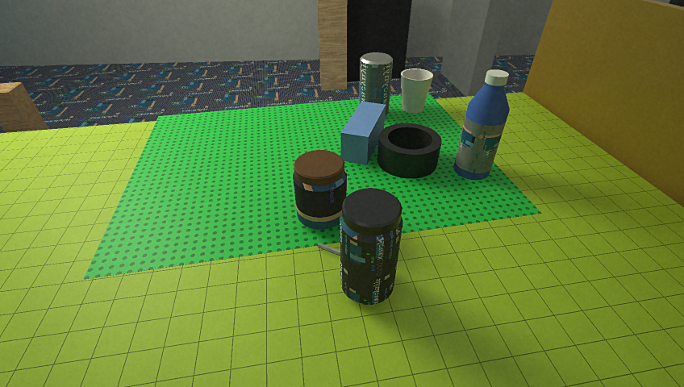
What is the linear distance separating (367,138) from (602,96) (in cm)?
46.1

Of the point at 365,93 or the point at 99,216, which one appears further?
the point at 365,93

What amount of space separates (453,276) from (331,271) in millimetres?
153

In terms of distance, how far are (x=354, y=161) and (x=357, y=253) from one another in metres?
0.305

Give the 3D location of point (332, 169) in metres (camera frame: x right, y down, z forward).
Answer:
(-0.012, -0.031, 0.456)

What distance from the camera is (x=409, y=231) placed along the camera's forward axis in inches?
19.69

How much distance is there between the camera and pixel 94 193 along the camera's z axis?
57.1 centimetres

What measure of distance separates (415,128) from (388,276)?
0.339 m

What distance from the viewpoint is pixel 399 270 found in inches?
17.61

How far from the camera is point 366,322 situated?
0.392 m

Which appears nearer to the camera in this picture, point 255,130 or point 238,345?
point 238,345

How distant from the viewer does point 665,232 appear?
1.629 ft

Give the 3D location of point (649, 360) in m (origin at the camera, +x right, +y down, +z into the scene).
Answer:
(0.311, 0.169, 0.357)

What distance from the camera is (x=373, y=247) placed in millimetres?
341

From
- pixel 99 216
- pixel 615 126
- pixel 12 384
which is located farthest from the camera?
pixel 615 126

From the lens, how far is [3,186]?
587mm

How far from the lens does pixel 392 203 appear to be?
352 millimetres

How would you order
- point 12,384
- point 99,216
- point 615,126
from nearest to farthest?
point 12,384 < point 99,216 < point 615,126

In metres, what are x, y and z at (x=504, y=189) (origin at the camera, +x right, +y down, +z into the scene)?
(0.263, -0.006, 0.573)

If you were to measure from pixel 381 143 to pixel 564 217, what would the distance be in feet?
0.978

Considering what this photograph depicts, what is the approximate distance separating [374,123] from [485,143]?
18.9 centimetres

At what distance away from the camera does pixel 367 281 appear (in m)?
0.376
